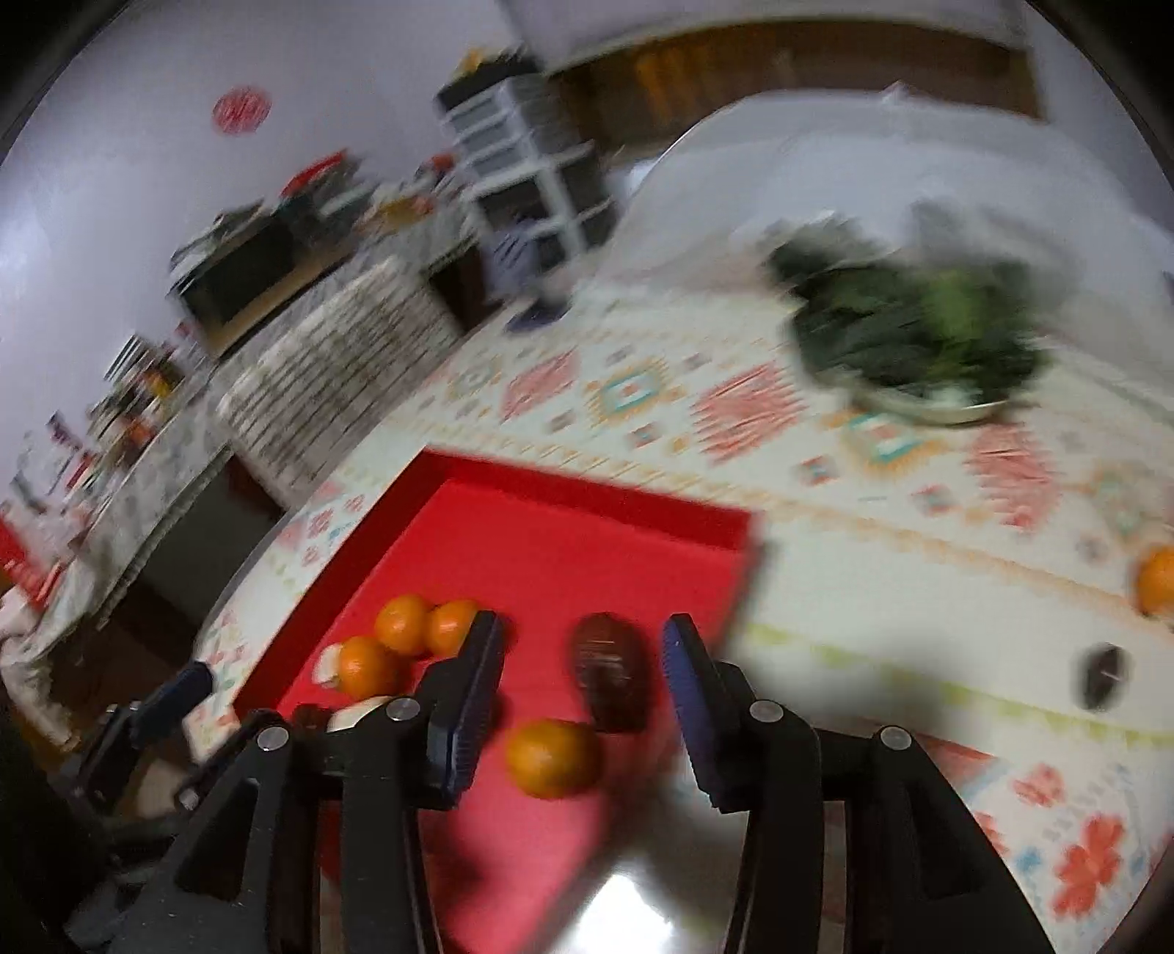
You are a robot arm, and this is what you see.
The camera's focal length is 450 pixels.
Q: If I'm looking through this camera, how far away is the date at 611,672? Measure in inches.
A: 6.4 inches or so.
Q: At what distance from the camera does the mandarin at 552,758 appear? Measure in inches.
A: I'd estimate 5.6 inches.
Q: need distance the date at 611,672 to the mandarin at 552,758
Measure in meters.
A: Around 0.040 meters, point to point.
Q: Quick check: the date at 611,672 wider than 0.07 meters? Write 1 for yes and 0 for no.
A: 0
